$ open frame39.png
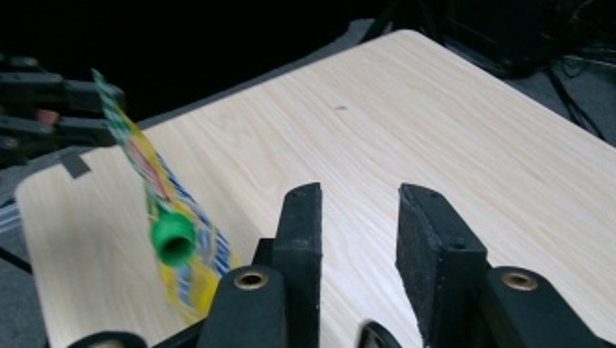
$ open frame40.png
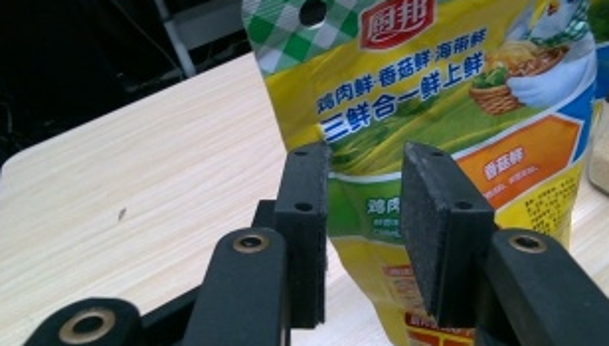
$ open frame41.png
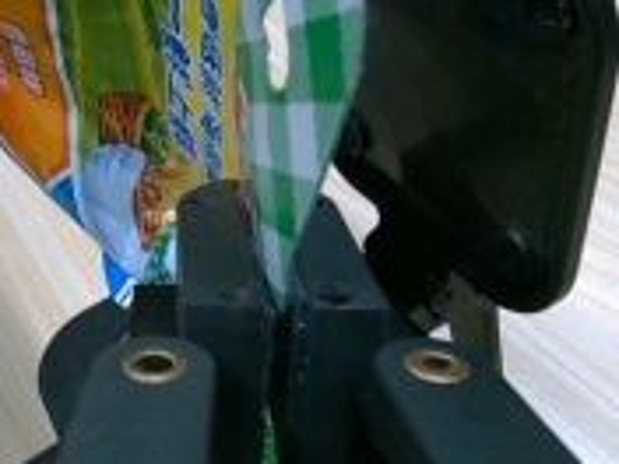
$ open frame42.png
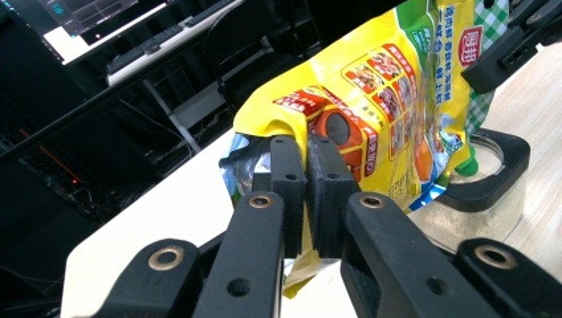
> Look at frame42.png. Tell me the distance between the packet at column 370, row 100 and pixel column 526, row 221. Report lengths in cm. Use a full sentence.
The packet at column 370, row 100 and pixel column 526, row 221 are 21.6 cm apart.
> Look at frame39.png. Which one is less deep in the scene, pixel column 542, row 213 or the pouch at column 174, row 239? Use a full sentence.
From the camera's viewpoint, the closer of pixel column 542, row 213 and the pouch at column 174, row 239 is the pouch at column 174, row 239.
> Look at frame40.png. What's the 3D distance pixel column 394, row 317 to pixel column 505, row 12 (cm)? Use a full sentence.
The direct distance between pixel column 394, row 317 and pixel column 505, row 12 works out to 13.4 cm.
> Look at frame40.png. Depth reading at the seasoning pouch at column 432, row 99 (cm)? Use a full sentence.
The seasoning pouch at column 432, row 99 is at a depth of 13.8 cm.
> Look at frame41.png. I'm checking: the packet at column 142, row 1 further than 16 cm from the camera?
no
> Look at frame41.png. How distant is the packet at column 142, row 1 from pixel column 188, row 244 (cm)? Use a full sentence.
The segment joining pixel column 188, row 244 and the packet at column 142, row 1 has a length of 4.1 cm.
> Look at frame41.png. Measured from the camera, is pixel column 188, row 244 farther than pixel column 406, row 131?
no
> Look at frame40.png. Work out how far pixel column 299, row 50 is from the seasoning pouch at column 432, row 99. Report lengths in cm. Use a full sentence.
The distance separating pixel column 299, row 50 and the seasoning pouch at column 432, row 99 is roughly 5.2 cm.
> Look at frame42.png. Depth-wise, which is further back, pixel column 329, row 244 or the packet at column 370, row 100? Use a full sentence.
Depth comparison of pixel column 329, row 244 and the packet at column 370, row 100: the farther is the packet at column 370, row 100.
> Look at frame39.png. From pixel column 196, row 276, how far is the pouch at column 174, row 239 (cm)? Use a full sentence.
Measured point to point, pixel column 196, row 276 and the pouch at column 174, row 239 are 3.6 cm apart.
